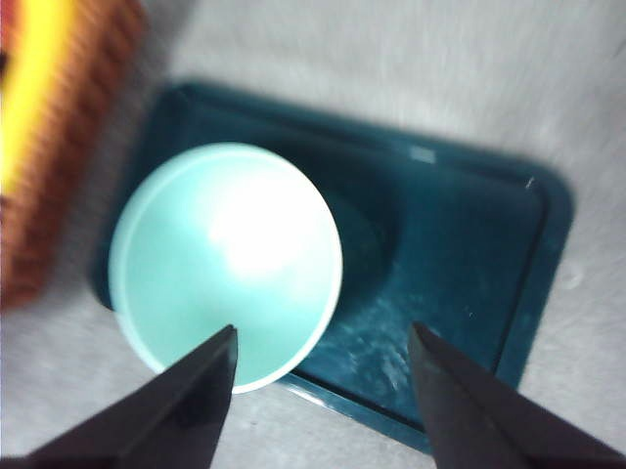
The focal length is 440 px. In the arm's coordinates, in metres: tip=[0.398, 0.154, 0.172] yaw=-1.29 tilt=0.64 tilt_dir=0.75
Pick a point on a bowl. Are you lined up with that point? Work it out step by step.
Bowl: pixel (226, 259)
Where the gripper would land, going straight down: (395, 329)
Error right in the picture ≈ -0.101 m
Error up in the picture ≈ 0.040 m
Picture right, in the arm's axes = (cos(yaw), sin(yaw)) = (cos(-1.29), sin(-1.29)) = (0.277, -0.961)
Picture up, in the arm's axes = (-sin(yaw), cos(yaw)) = (0.961, 0.277)
Move = error right × picture right + error up × picture up = -0.101 × (0.277, -0.961) + 0.040 × (0.961, 0.277) = (0.010, 0.108) m
Goal = tip + move = (0.398, 0.154) + (0.010, 0.108) = (0.408, 0.262) m
Distance to move = √(0.010² + 0.108²) = 0.108 m
Lined up (within 0.02 m)? 0.108 ≥ 0.02, so no
